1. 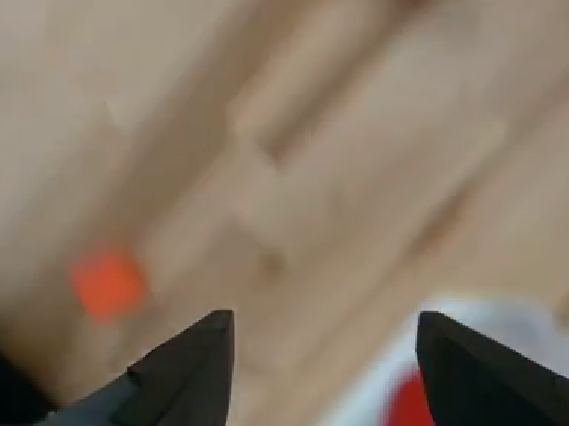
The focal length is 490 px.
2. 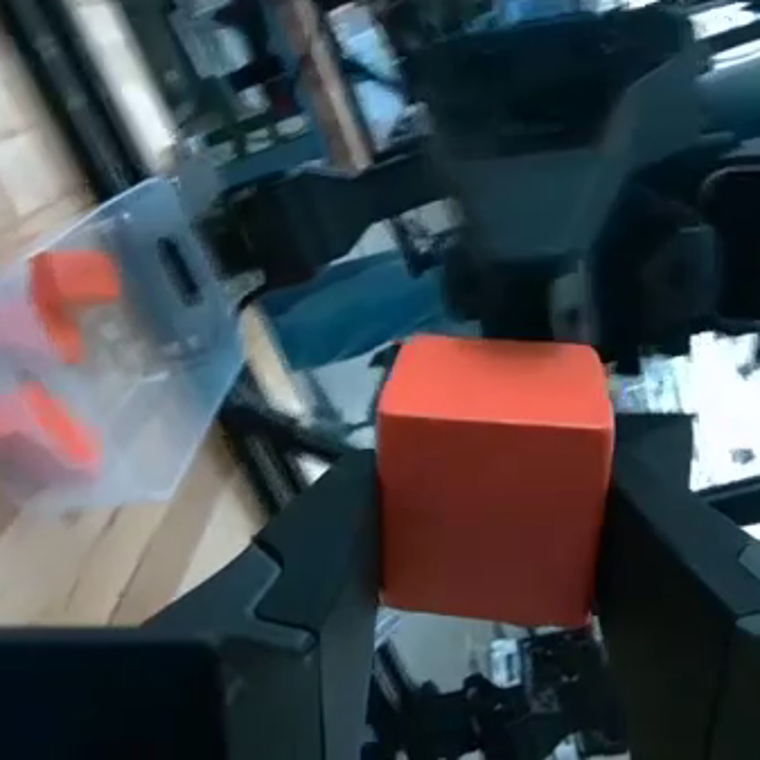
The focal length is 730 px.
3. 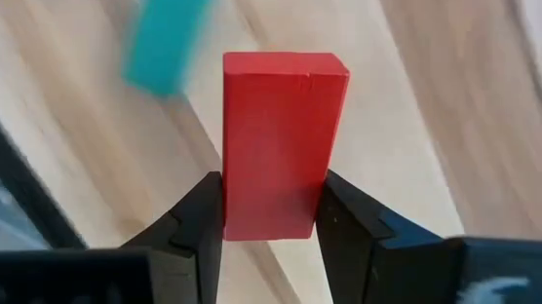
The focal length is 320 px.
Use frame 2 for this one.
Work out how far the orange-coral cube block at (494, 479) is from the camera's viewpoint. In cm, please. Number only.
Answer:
9.2
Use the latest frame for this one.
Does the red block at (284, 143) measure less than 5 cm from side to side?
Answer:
yes
